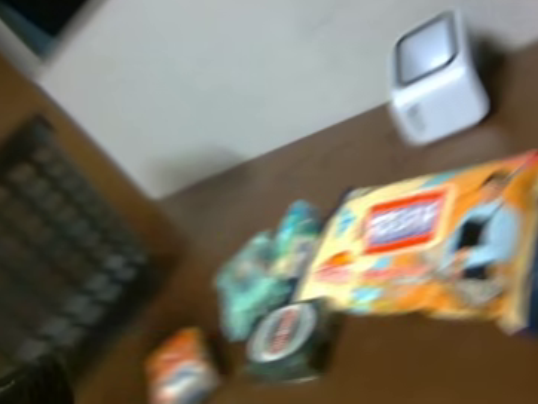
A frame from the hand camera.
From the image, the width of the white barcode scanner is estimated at 0.085 metres.
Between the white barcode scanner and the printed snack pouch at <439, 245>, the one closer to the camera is the printed snack pouch.
